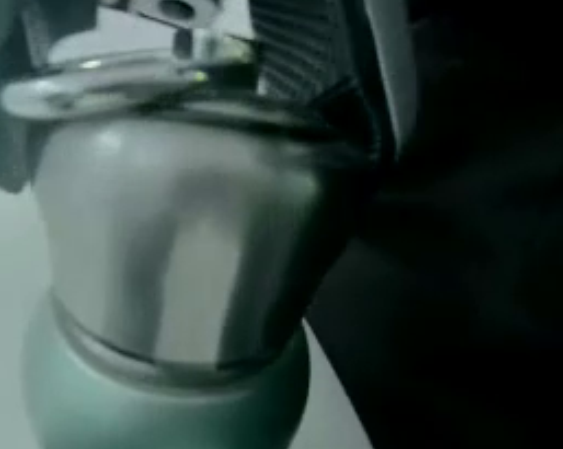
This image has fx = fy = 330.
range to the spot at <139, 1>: 129 mm
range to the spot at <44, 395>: 47 mm
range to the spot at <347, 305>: 213 mm
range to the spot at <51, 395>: 47 mm
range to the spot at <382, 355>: 186 mm
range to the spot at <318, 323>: 226 mm
